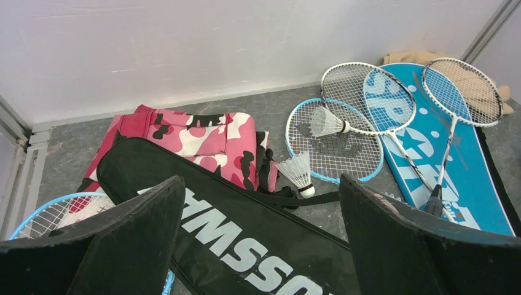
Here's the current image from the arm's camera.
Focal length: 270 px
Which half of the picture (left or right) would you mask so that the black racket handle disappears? right
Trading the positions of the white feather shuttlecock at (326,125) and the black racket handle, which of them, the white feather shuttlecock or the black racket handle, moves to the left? the black racket handle
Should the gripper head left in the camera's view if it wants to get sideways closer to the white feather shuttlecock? no
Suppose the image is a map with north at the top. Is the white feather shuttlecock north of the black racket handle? yes
